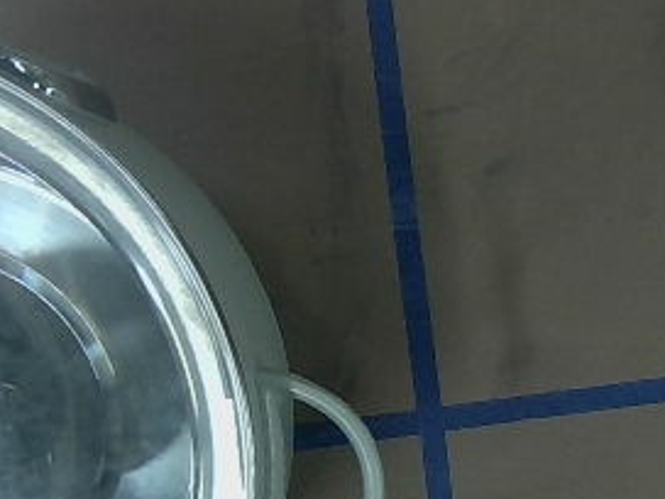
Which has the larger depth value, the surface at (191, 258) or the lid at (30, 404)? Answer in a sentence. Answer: Of the surface at (191, 258) and the lid at (30, 404), the more remote from the camera is the lid at (30, 404).
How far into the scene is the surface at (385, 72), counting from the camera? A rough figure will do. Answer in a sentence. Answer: Measured from the camera, the surface at (385, 72) is 0.44 m away.
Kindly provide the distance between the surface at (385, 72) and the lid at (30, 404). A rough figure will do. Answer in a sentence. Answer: Between the surface at (385, 72) and the lid at (30, 404), the distance is 0.18 m.
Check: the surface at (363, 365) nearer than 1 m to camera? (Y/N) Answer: Y
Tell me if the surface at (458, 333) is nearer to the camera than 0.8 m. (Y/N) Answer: Y
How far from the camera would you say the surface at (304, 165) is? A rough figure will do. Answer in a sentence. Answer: Along the camera's viewing axis, the surface at (304, 165) is 0.44 m out.
